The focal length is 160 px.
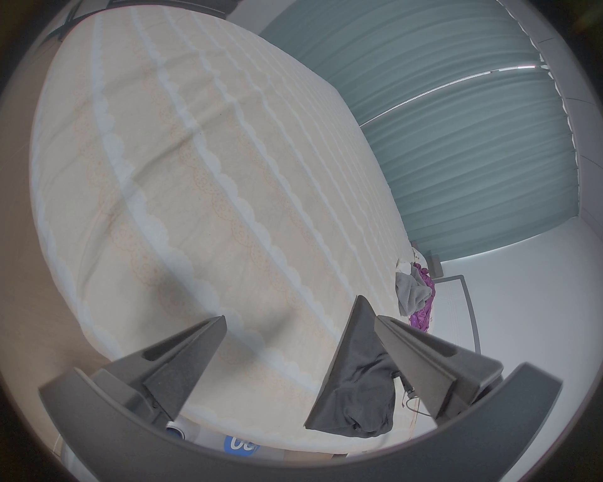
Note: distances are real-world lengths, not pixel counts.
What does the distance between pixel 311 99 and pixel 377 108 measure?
119.6cm

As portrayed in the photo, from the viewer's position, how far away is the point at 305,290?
0.597ft

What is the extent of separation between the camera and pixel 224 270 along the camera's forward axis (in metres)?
0.121

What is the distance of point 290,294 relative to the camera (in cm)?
16.4

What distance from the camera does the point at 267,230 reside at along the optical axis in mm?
164

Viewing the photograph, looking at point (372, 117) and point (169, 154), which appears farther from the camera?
point (372, 117)

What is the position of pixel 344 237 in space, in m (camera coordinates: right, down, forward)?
(0.078, -0.008, 0.290)

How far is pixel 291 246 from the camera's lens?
185mm

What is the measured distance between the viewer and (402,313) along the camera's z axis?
496mm

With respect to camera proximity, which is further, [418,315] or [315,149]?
[418,315]

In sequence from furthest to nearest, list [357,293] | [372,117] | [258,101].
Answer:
[372,117], [357,293], [258,101]

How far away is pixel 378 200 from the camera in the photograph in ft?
2.024

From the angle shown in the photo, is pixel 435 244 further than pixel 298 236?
Yes

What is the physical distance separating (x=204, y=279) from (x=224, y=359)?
6.2 cm

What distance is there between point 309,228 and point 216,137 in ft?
0.506

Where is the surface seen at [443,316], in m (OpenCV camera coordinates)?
(1.193, 0.628, 1.011)

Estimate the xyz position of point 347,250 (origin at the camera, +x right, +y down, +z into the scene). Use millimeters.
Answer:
(84, 16, 287)

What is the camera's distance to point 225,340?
0.342ft

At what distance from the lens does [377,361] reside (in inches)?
9.01

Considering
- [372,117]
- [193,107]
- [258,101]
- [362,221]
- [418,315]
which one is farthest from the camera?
[372,117]

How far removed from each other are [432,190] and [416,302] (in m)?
1.311

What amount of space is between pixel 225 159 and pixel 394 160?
1614mm

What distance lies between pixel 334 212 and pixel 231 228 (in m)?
0.194
